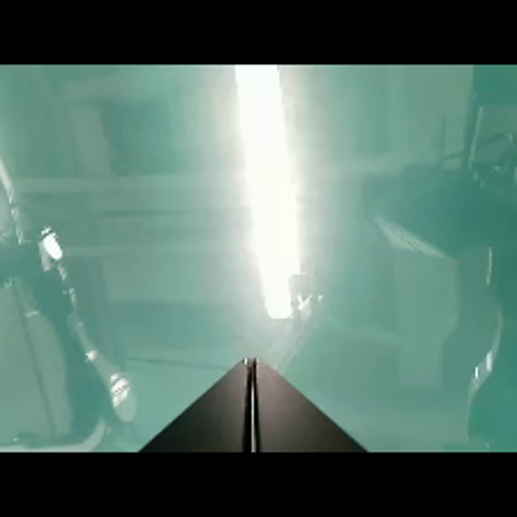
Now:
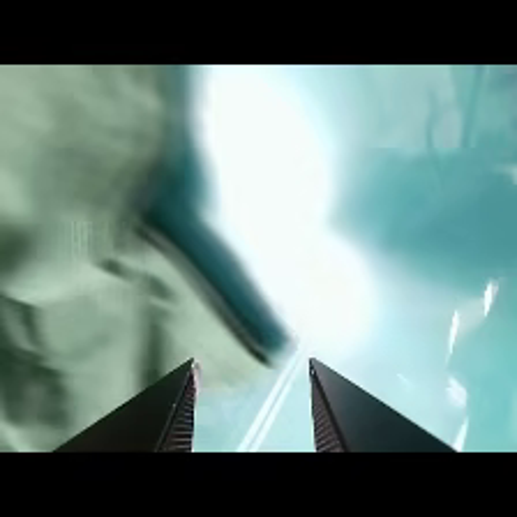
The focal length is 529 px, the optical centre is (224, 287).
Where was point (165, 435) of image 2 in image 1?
on the gripper
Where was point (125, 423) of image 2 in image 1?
on the gripper
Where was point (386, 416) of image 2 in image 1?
on the gripper
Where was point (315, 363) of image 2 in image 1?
on the gripper
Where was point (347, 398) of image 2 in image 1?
on the gripper
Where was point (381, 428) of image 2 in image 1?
on the gripper
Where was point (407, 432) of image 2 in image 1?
on the gripper
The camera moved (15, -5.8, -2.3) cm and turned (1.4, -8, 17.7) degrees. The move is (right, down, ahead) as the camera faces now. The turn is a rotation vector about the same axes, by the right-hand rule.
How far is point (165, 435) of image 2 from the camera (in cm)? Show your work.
In image 1: it moves with the camera, so can't triangulate
Estimated depth ≈ 12.7 cm
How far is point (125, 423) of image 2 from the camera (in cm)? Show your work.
In image 1: it moves with the camera, so can't triangulate
Estimated depth ≈ 11.9 cm
